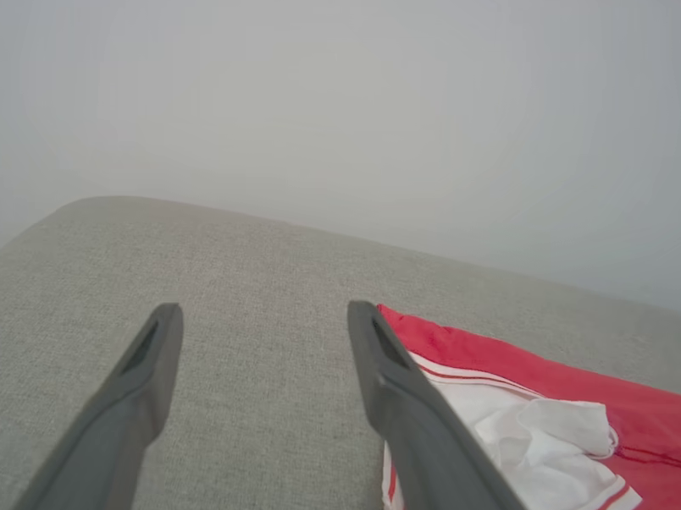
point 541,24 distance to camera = 54 centimetres
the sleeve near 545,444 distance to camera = 26 centimetres
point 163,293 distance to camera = 31 centimetres
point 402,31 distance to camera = 53 centimetres
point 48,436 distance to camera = 20 centimetres
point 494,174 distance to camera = 66 centimetres
